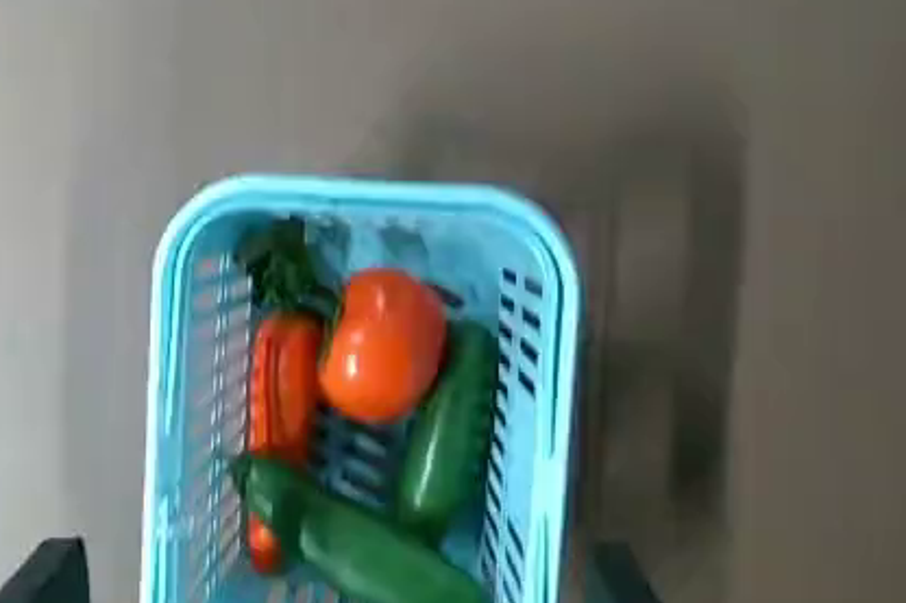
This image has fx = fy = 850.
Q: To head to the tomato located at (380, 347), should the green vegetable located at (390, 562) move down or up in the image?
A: Up.
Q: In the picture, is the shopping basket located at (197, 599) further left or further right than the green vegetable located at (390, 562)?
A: Left.
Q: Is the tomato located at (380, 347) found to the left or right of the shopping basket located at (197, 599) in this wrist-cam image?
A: Right.
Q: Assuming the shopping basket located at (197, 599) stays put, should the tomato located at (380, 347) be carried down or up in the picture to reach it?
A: Down.
